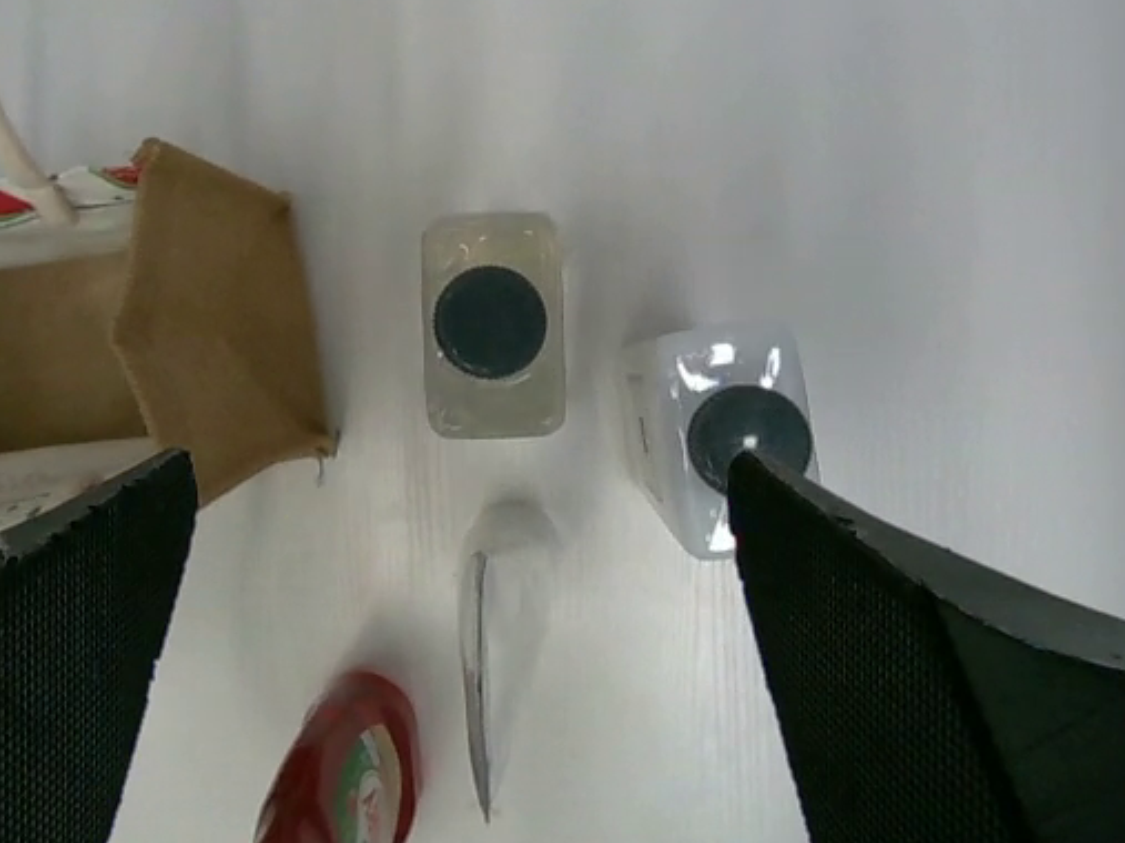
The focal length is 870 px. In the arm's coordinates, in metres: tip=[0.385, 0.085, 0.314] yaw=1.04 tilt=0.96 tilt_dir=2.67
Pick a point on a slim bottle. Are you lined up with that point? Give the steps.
Slim bottle: at (491, 269)
Going straight down, the gripper lands at: (496, 443)
Offset right in the image ≈ -0.001 m
Offset up in the image ≈ 0.054 m
Image right, in the arm's axes = (cos(yaw), sin(yaw)) = (cos(1.04), sin(1.04)) = (0.506, 0.862)
Image up, in the arm's axes = (-sin(yaw), cos(yaw)) = (-0.862, 0.506)
Move = offset right × image right + offset up × image up = -0.001 × (0.506, 0.862) + 0.054 × (-0.862, 0.506) = (-0.047, 0.026) m
New position = tip + move = (0.385, 0.085) + (-0.047, 0.026) = (0.338, 0.111) m
Length of the move = √((-0.047)² + 0.026²) = 0.054 m
Lined up (within 0.02 m)? 0.054 ≥ 0.02, so no
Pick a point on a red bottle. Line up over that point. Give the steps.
Red bottle: at (338, 813)
Going straight down, the gripper lands at: (496, 443)
Offset right in the image ≈ -0.063 m
Offset up in the image ≈ -0.142 m
Image right, in the arm's axes = (cos(yaw), sin(yaw)) = (cos(1.04), sin(1.04)) = (0.506, 0.862)
Image up, in the arm's axes = (-sin(yaw), cos(yaw)) = (-0.862, 0.506)
Move = offset right × image right + offset up × image up = -0.063 × (0.506, 0.862) + (-0.142) × (-0.862, 0.506) = (0.091, -0.126) m
New position = tip + move = (0.385, 0.085) + (0.091, -0.126) = (0.476, -0.041) m
Length of the move = √(0.091² + (-0.126)²) = 0.155 m
Already lined up (within 0.02 m)? 0.155 ≥ 0.02, so no
